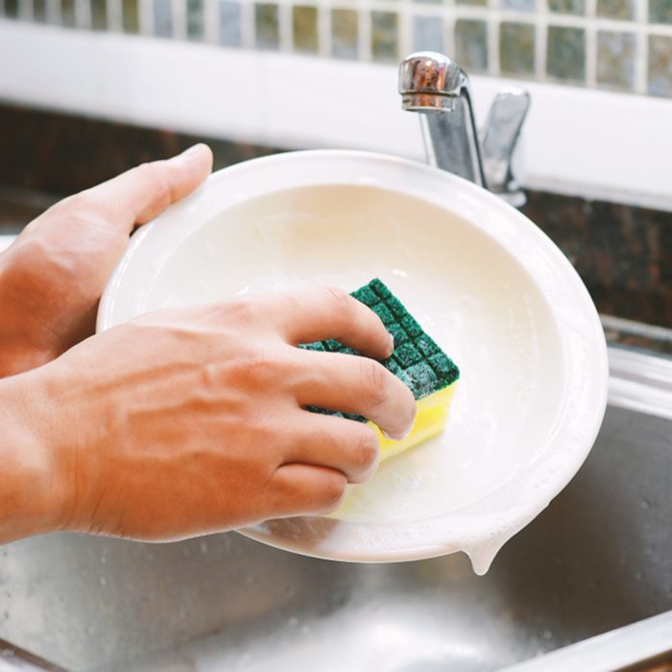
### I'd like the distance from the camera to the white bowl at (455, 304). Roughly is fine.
64 centimeters

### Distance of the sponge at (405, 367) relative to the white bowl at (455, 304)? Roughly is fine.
8 centimeters

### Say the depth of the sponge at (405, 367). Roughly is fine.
57 centimeters

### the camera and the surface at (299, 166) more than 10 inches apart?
yes

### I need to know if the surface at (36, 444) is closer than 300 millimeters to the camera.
no

